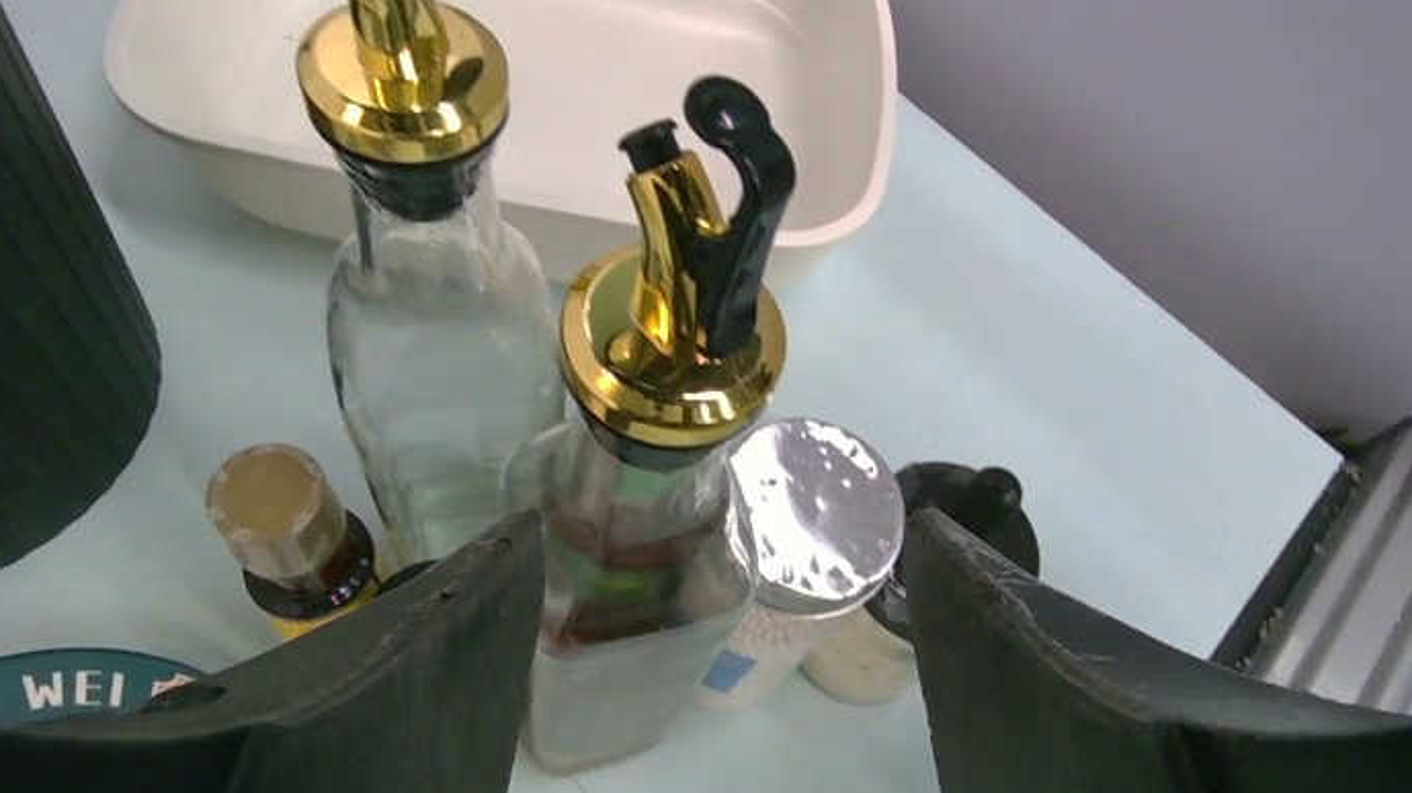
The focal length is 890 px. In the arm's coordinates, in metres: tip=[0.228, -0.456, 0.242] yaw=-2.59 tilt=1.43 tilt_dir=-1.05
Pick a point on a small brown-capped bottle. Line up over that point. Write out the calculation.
Small brown-capped bottle: at (300, 541)
Going straight down, the gripper lands at: (610, 782)
Gap right in the image: about -0.092 m
Gap up in the image: about 0.031 m
Image right, in the arm's axes = (cos(yaw), sin(yaw)) = (cos(-2.59), sin(-2.59)) = (-0.852, -0.524)
Image up, in the arm's axes = (-sin(yaw), cos(yaw)) = (0.524, -0.852)
Move = gap right * image right + gap up * image up = -0.092 * (-0.852, -0.524) + 0.031 * (0.524, -0.852) = (0.095, 0.022) m
Goal = tip + move = (0.228, -0.456) + (0.095, 0.022) = (0.323, -0.434) m
Length of the move = sqrt(0.095^2 + 0.022^2) = 0.098 m
Lined up before moving (within 0.02 m)? 0.098 >= 0.02, so no
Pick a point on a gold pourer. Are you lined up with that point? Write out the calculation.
Gold pourer: at (402, 64)
Going straight down, the gripper lands at: (610, 782)
Gap right in the image: about -0.061 m
Gap up in the image: about 0.066 m
Image right, in the arm's axes = (cos(yaw), sin(yaw)) = (cos(-2.59), sin(-2.59)) = (-0.852, -0.524)
Image up, in the arm's axes = (-sin(yaw), cos(yaw)) = (0.524, -0.852)
Move = gap right * image right + gap up * image up = -0.061 * (-0.852, -0.524) + 0.066 * (0.524, -0.852) = (0.087, -0.024) m
Goal = tip + move = (0.228, -0.456) + (0.087, -0.024) = (0.315, -0.480) m
Length of the move = sqrt(0.087^2 + (-0.024)^2) = 0.090 m
Lined up (within 0.02 m)? 0.090 >= 0.02, so no
